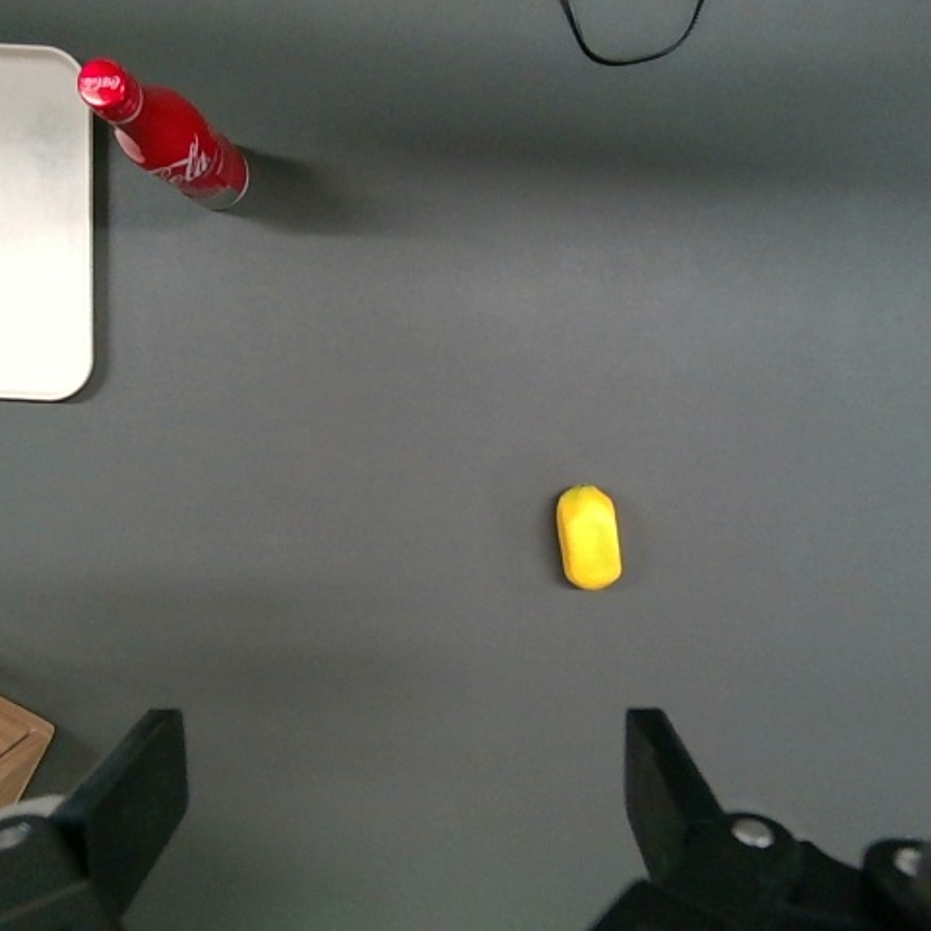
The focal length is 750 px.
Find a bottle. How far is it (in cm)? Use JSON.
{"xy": [165, 134], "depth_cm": 44.7}
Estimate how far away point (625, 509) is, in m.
0.60
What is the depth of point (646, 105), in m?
0.57
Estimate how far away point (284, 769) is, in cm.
63.0
